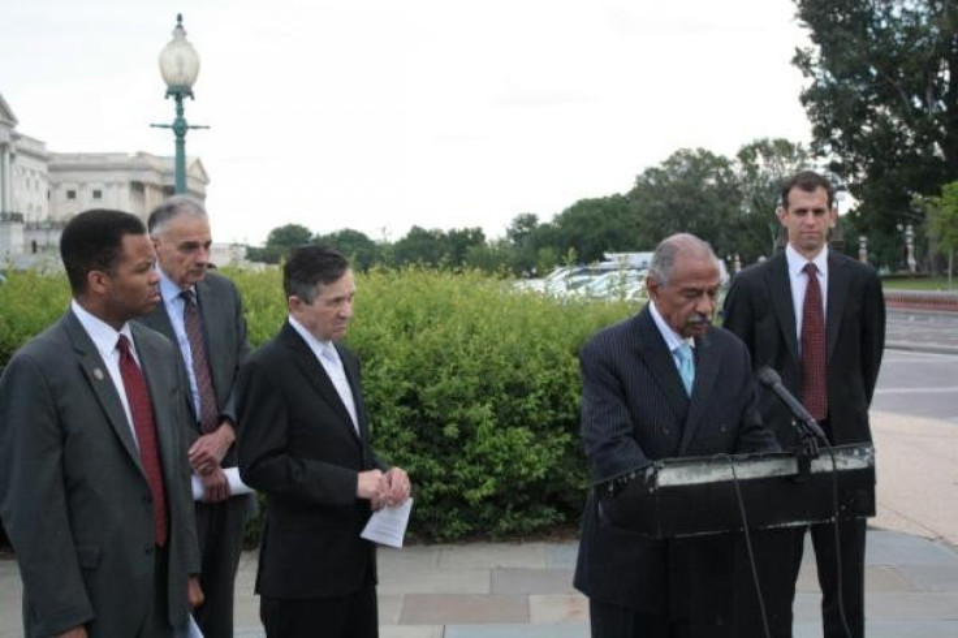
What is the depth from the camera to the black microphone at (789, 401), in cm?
321.3
